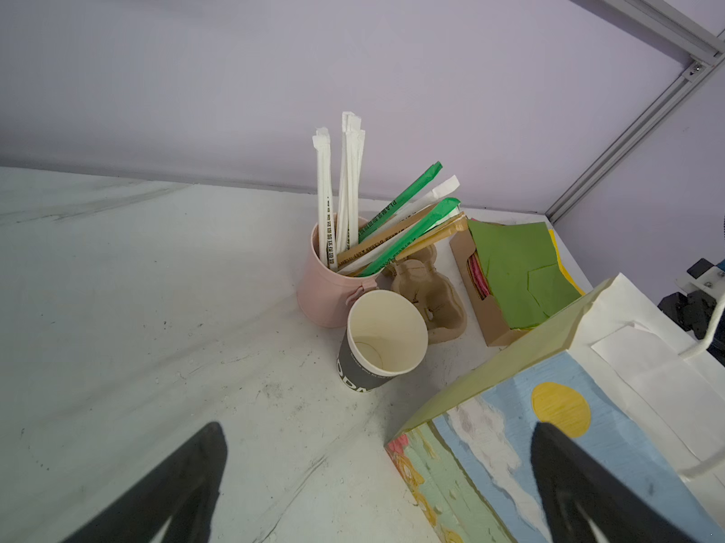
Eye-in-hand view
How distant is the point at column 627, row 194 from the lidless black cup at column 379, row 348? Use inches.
26.7 in
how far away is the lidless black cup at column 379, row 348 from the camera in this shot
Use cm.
40.2 cm
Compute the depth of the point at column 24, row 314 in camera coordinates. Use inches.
13.1 in
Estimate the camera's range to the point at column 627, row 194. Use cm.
64.8 cm
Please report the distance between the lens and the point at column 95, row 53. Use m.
0.368 m
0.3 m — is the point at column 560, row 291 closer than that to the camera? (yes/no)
No
